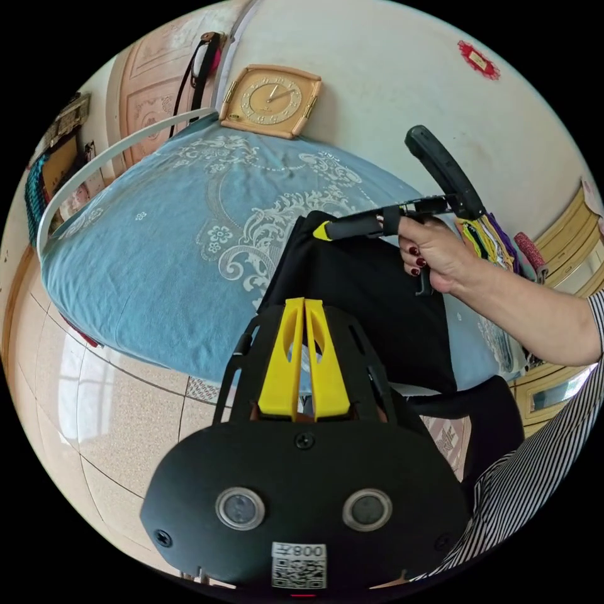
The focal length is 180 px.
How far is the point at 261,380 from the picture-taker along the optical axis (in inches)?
2.76

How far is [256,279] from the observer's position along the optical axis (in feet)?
0.830

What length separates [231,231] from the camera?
0.277 meters

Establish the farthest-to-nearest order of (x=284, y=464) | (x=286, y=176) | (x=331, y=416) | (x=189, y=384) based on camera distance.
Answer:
(x=189, y=384) > (x=286, y=176) > (x=331, y=416) > (x=284, y=464)

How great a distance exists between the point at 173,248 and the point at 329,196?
1.327 feet

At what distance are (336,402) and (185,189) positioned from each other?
0.468 meters

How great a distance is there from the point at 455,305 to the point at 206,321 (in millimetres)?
630

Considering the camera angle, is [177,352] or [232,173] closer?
[177,352]

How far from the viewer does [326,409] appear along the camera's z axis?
0.061 metres

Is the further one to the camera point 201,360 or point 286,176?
point 286,176

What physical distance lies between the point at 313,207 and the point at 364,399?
0.420m

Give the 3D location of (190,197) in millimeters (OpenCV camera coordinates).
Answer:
(-239, -232, 282)

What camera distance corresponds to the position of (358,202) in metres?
0.469

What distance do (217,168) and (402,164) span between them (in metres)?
0.961

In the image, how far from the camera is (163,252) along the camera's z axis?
0.713 ft

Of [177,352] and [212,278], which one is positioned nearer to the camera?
[177,352]

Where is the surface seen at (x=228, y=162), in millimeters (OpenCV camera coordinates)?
(-217, -417, 376)

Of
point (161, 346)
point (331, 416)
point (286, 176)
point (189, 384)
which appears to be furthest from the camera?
point (189, 384)

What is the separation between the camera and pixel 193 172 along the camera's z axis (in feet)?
1.052

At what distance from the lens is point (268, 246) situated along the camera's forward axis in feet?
0.939

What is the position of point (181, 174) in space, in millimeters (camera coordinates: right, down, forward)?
(-312, -338, 305)

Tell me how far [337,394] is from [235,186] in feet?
1.471

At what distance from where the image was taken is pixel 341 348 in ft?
0.279
